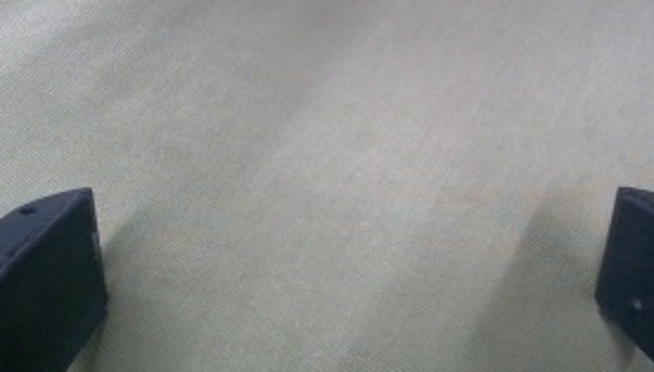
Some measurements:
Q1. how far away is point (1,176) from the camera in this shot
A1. 10.6 centimetres

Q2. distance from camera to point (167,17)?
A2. 12.7 centimetres

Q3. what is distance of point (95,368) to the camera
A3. 9.1 centimetres

